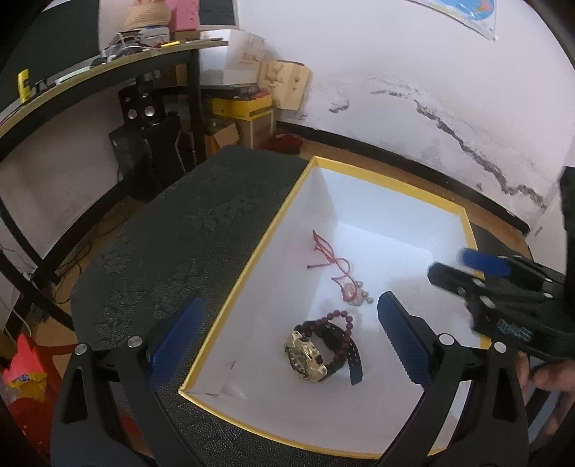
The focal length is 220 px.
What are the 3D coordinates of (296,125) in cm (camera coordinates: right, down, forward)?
(6.6, -83.3, 157.0)

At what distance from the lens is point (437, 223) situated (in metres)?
0.282

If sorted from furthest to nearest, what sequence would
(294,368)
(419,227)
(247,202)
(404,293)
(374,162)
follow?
(374,162) → (247,202) → (419,227) → (404,293) → (294,368)

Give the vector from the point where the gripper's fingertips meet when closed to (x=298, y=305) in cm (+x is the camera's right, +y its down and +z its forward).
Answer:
(1.3, 5.5, 12.9)

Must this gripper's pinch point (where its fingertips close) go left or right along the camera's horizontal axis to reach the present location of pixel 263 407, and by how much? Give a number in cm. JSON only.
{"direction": "left", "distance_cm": 2.5}

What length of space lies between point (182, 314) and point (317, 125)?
1.681m

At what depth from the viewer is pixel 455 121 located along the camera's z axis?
103.0cm

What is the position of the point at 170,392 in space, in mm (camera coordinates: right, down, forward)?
(-130, 176, 169)

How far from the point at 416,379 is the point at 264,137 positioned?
1483 millimetres

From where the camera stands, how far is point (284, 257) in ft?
0.954

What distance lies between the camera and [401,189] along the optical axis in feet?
0.903

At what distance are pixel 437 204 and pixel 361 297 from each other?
17.3 cm

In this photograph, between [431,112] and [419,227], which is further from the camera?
[431,112]

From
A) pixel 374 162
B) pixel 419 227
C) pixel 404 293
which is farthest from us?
pixel 374 162

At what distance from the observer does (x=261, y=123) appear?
4.080 feet

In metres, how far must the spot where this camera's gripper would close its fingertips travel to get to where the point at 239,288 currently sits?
0.049

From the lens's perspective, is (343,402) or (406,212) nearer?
(343,402)

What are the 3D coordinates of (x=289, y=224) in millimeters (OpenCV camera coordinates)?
(2, -10, 264)

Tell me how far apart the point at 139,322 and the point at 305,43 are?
167.8 cm

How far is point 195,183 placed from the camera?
16.30 inches

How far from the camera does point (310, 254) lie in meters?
0.312

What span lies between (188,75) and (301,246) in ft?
2.570

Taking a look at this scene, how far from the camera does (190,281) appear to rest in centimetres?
27.1

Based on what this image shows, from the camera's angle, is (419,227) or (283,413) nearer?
(283,413)

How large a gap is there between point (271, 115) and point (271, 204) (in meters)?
1.166

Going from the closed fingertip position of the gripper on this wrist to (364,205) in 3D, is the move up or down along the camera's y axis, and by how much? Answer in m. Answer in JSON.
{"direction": "up", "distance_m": 0.076}

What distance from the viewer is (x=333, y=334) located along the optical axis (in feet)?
0.698
